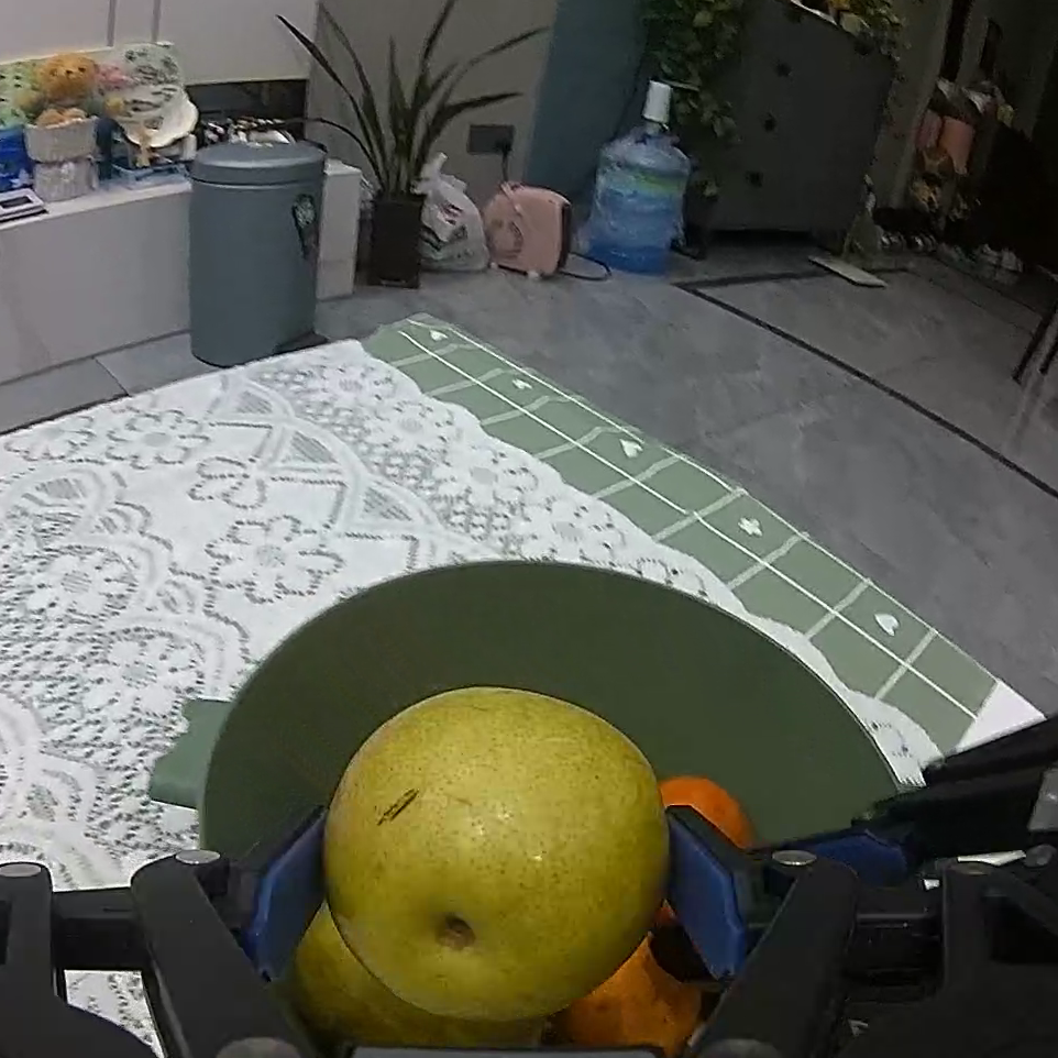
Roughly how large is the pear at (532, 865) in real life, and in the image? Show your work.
Real size ≈ 5.5 cm
Edge pixels: (326, 824), (662, 891)
Size in pixels = sqrt((662 - 326)^2 + (891 - 824)^2) = 343 px
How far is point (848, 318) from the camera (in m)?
2.318
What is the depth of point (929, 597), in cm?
121.1
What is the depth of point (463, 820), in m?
0.116
